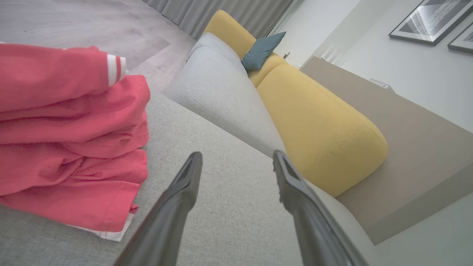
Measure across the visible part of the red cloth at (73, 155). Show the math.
Real size ≈ 14.6 cm
Edges: (72, 225), (75, 48)
Size in the image = sqrt((75 - 72)^2 + (225 - 48)^2) = 177 px
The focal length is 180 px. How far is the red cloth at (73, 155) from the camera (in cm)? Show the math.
Distance = focal length * real size / size in the image = 180 * 14.6 / 177 = 14.8 cm
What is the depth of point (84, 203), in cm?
15.7
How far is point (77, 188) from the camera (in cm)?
16.2
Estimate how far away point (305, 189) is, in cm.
7.6
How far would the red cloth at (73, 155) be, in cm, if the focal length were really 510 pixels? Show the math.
Distance = focal length * real size / size in the image = 510 * 14.6 / 177 = 42.1 cm
